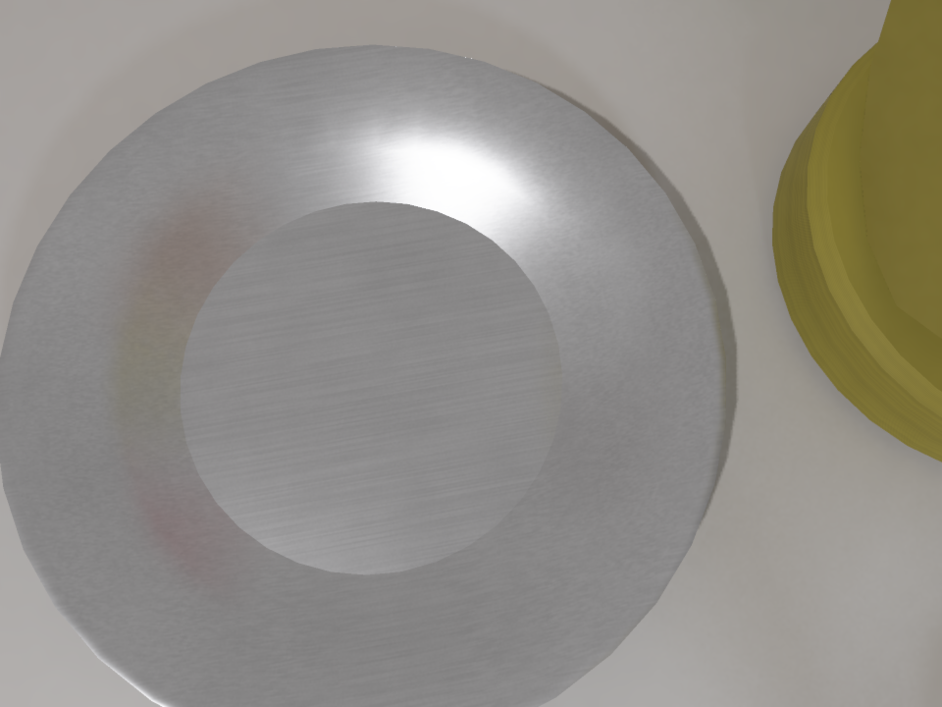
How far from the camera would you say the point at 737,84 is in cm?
27.3

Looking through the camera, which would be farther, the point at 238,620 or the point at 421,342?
the point at 421,342

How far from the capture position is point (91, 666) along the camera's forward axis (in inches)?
8.86

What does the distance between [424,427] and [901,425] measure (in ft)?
0.446

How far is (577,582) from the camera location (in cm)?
21.6

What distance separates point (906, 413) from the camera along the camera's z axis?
22.3 cm

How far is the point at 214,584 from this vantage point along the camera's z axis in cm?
22.1

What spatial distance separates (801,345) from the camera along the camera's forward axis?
250mm

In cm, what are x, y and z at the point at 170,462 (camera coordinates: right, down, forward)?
(-8.6, 3.1, 23.3)

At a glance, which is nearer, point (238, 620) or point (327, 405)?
point (238, 620)

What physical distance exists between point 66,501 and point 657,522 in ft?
0.520

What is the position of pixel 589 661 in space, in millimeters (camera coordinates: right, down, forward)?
(30, 77, 204)

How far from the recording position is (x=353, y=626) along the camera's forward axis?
0.219 meters

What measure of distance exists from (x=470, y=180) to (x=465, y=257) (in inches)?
0.96

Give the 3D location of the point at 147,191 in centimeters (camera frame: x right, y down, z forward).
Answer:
(-9.7, -4.8, 24.3)

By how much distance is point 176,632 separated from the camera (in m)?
0.211

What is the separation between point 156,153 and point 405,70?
79mm

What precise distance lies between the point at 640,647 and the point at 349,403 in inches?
4.25

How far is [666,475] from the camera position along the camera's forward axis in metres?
0.220
